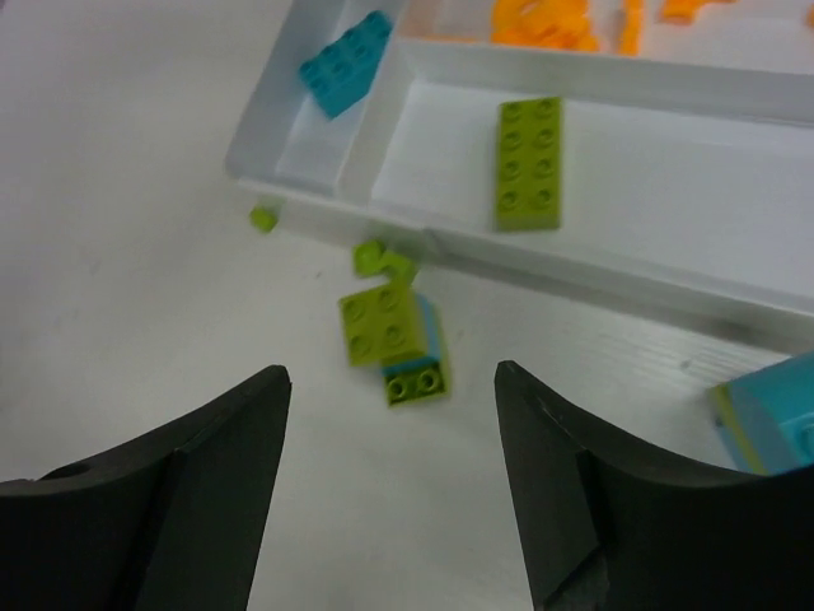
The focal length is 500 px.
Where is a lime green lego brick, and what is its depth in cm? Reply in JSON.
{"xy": [383, 321], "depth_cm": 21.3}
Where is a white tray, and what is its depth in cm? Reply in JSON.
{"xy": [688, 181], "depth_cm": 23.8}
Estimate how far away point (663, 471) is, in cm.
6.9
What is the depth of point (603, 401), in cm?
23.0
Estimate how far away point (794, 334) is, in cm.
20.8
